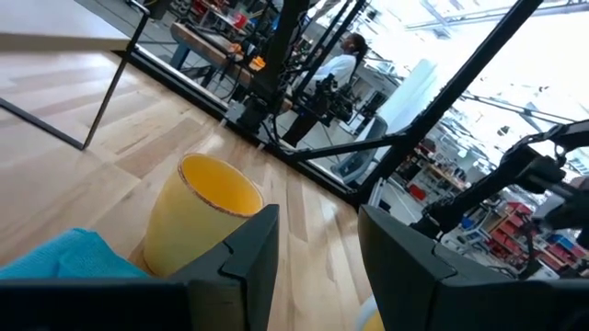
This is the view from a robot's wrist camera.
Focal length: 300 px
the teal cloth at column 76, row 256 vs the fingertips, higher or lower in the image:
lower
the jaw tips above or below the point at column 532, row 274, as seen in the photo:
above
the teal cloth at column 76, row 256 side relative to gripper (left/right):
left
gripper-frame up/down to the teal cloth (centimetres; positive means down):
8.5
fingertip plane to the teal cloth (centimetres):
9.2
